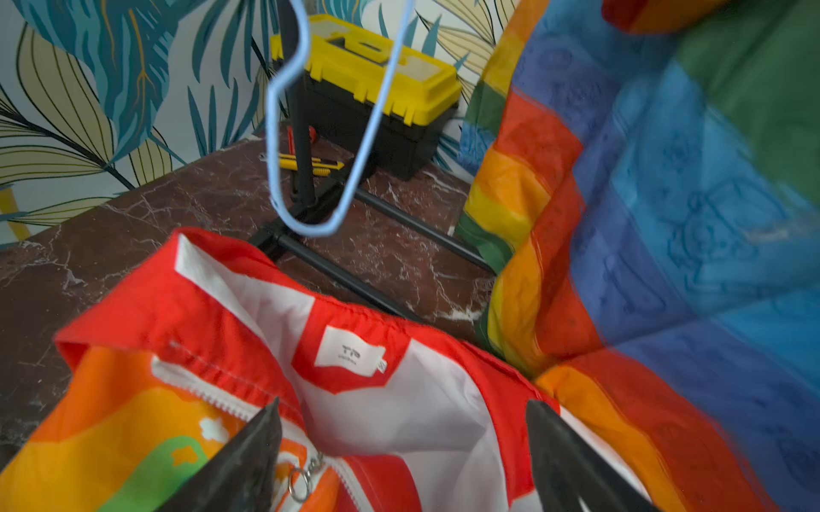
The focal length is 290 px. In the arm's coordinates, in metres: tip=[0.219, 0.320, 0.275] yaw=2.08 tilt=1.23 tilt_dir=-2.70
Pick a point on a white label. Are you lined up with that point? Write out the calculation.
White label: pixel (346, 350)
Going straight down, the gripper lands at: (369, 478)
Error right in the picture ≈ -0.025 m
Error up in the picture ≈ 0.068 m
Picture right, in the arm's axes = (cos(yaw), sin(yaw)) = (cos(2.08), sin(2.08)) = (-0.487, 0.873)
Picture up, in the arm's axes = (-sin(yaw), cos(yaw)) = (-0.873, -0.487)
Move = error right * picture right + error up * picture up = -0.025 * (-0.487, 0.873) + 0.068 * (-0.873, -0.487) = (-0.047, -0.055) m
New position = tip + move = (0.219, 0.320) + (-0.047, -0.055) = (0.172, 0.265) m
Length of the move = sqrt((-0.047)^2 + (-0.055)^2) = 0.072 m
Lined up (within 0.02 m)? 0.072 >= 0.02, so no
